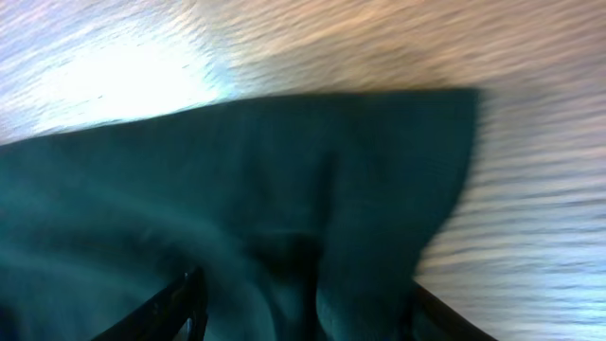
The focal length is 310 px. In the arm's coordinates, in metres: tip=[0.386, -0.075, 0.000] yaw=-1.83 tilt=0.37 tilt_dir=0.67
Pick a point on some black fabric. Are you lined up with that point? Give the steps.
Black fabric: at (218, 186)
Spot straight below the gripper: (307, 268)
Offset right in the picture ~ -0.032 m
Offset up in the picture ~ 0.026 m
Picture right, in the arm's axes = (cos(yaw), sin(yaw)) = (cos(-1.83), sin(-1.83)) = (-0.256, -0.967)
Picture up, in the arm's axes = (-sin(yaw), cos(yaw)) = (0.967, -0.256)
Move = offset right * picture right + offset up * picture up = -0.032 * (-0.256, -0.967) + 0.026 * (0.967, -0.256) = (0.033, 0.024) m
New position = tip + move = (0.386, -0.075) + (0.033, 0.024) = (0.419, -0.051) m
Distance to move = sqrt(0.033**2 + 0.024**2) = 0.041 m
Lined up (within 0.02 m)? 0.041 >= 0.02, so no
